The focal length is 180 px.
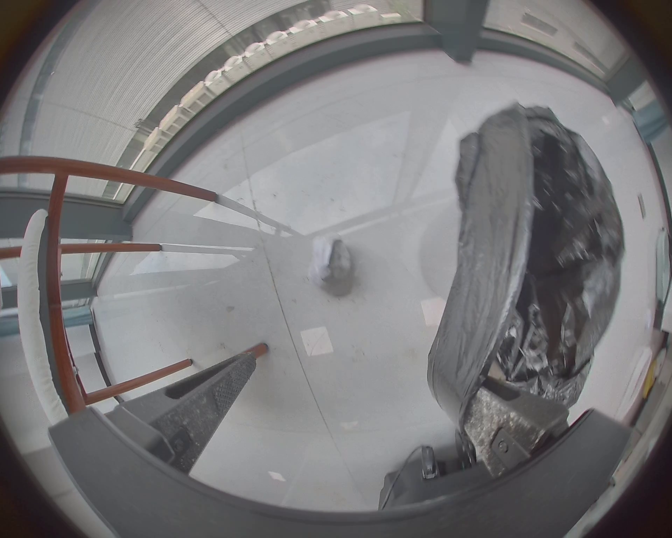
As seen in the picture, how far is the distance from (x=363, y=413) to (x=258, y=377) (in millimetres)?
290

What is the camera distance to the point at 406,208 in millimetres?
329

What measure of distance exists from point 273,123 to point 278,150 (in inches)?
3.64

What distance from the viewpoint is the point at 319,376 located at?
0.385 metres

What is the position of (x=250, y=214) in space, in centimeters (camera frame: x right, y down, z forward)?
(-20.6, -13.4, 40.4)

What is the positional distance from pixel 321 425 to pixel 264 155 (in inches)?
27.93

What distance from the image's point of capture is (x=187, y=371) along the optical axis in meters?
0.515

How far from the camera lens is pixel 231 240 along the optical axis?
42.0 centimetres

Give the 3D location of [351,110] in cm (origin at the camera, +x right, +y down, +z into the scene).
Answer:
(3.4, -36.4, 33.4)

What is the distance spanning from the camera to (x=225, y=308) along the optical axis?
436 mm

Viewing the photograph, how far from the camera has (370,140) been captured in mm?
333

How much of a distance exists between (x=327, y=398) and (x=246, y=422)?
0.351m

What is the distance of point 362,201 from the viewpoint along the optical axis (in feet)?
1.139

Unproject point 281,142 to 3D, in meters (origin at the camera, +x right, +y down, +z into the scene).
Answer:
(-0.133, -0.308, 0.376)

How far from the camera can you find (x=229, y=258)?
1.392 ft

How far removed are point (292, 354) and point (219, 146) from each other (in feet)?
2.014

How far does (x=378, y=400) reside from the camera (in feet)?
1.169

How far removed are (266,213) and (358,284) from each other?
10.33 inches
